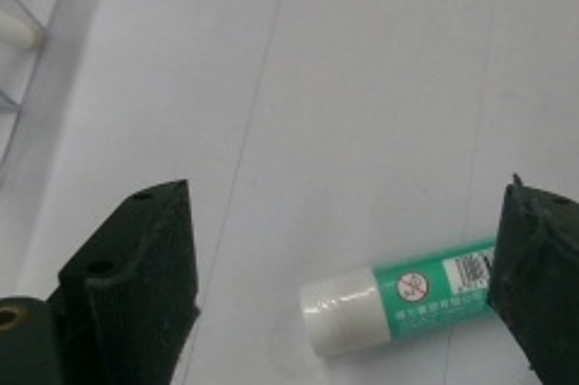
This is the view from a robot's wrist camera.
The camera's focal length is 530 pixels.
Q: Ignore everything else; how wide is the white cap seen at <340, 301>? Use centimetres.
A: 2.5 centimetres.
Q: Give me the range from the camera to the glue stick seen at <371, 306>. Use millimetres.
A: 166 millimetres.
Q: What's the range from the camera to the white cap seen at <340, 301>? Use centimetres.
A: 16.8 centimetres.
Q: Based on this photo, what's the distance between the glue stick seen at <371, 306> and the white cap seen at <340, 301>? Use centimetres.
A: 1.0 centimetres.
